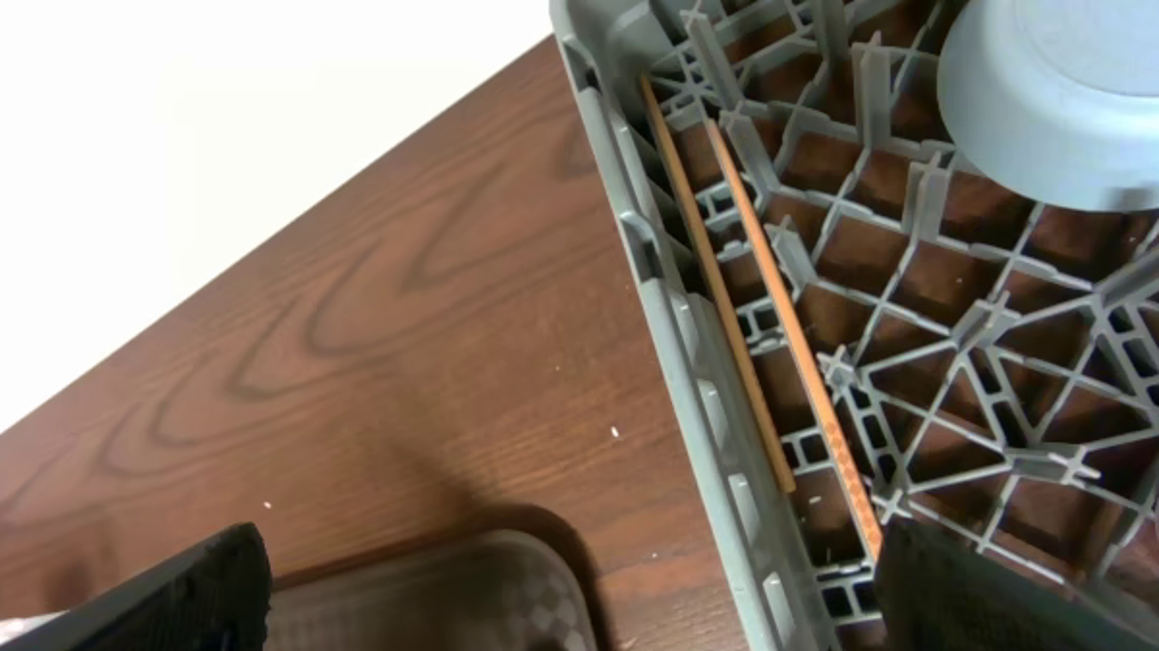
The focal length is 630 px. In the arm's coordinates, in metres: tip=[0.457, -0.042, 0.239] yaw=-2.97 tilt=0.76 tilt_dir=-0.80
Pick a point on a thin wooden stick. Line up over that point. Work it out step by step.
Thin wooden stick: at (771, 445)
Where the gripper would land: (778, 499)
Offset right in the picture ~ -0.005 m
Offset up in the picture ~ 0.024 m
Picture right, in the arm's axes = (cos(yaw), sin(yaw)) = (cos(-2.97), sin(-2.97)) = (-0.985, -0.171)
Picture up, in the arm's axes = (-sin(yaw), cos(yaw)) = (0.171, -0.985)
Move = offset right * picture right + offset up * picture up = -0.005 * (-0.985, -0.171) + 0.024 * (0.171, -0.985) = (0.009, -0.023) m
Goal = tip + move = (0.457, -0.042) + (0.009, -0.023) = (0.466, -0.065) m
Distance to move = sqrt(0.009**2 + (-0.023)**2) = 0.025 m
Lined up before the move (within 0.02 m)? 0.025 >= 0.02, so no
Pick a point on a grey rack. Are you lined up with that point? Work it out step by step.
Grey rack: at (866, 58)
Where the gripper would land: (778, 499)
Offset right in the picture ~ 0.048 m
Offset up in the picture ~ 0.168 m
Picture right, in the arm's axes = (cos(yaw), sin(yaw)) = (cos(-2.97), sin(-2.97)) = (-0.985, -0.171)
Picture up, in the arm's axes = (-sin(yaw), cos(yaw)) = (0.171, -0.985)
Move = offset right * picture right + offset up * picture up = 0.048 * (-0.985, -0.171) + 0.168 * (0.171, -0.985) = (-0.019, -0.174) m
Goal = tip + move = (0.457, -0.042) + (-0.019, -0.174) = (0.438, -0.216) m
Distance to move = sqrt((-0.019)**2 + (-0.174)**2) = 0.175 m
Lined up (within 0.02 m)? 0.175 >= 0.02, so no
